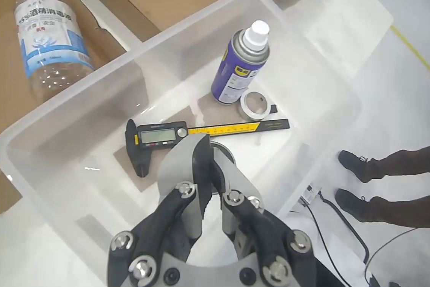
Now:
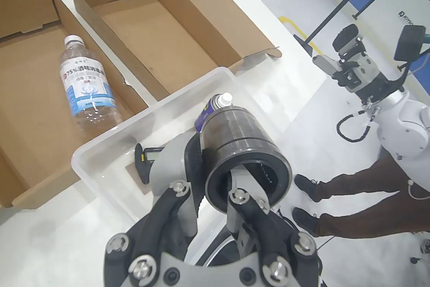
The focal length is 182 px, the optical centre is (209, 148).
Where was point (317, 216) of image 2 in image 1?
[367, 199]
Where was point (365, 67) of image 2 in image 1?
out of view
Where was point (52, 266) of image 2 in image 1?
[27, 285]
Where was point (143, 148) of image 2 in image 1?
[137, 126]
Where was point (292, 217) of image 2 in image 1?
[335, 200]
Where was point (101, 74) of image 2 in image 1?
[65, 19]
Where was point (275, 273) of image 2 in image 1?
on the gripper
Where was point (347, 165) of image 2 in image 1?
[403, 139]
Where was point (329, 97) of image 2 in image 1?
[382, 57]
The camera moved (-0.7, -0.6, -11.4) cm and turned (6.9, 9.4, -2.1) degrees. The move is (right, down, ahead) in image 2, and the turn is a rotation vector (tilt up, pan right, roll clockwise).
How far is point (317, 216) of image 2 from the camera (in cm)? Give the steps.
Same point in image 1: (367, 199)
Lens distortion: too large to triangulate
Depth by eye ≈ 133.8 cm
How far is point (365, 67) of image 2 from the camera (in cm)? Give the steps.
Same point in image 1: out of view, so can't triangulate
Depth by eye ≈ 32.6 cm
